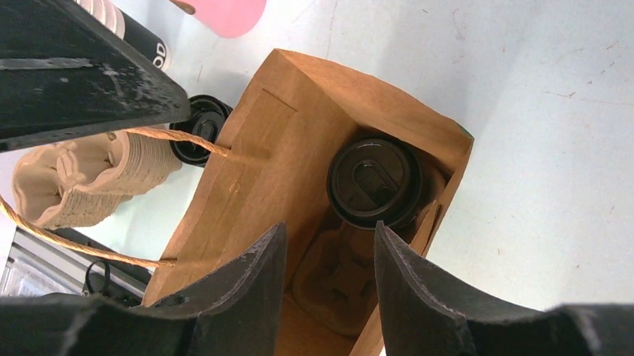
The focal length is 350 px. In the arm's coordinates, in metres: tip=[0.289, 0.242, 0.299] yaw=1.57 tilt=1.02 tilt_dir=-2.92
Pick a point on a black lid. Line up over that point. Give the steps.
Black lid: pixel (374, 175)
Going straight down, the gripper lands at: (414, 227)
Gap right in the image ≈ -0.015 m
Gap up in the image ≈ 0.045 m
Image right, in the arm's axes = (cos(yaw), sin(yaw)) = (cos(1.57), sin(1.57)) = (0.001, 1.000)
Image up, in the arm's axes = (-sin(yaw), cos(yaw)) = (-1.000, 0.001)
Move = gap right × image right + gap up × image up = -0.015 × (0.001, 1.000) + 0.045 × (-1.000, 0.001) = (-0.045, -0.015) m
Target = tip + move = (0.289, 0.242) + (-0.045, -0.015) = (0.244, 0.227) m
Distance to move = √((-0.045)² + (-0.015)²) = 0.047 m
Already lined up (within 0.02 m)? 0.047 ≥ 0.02, so no
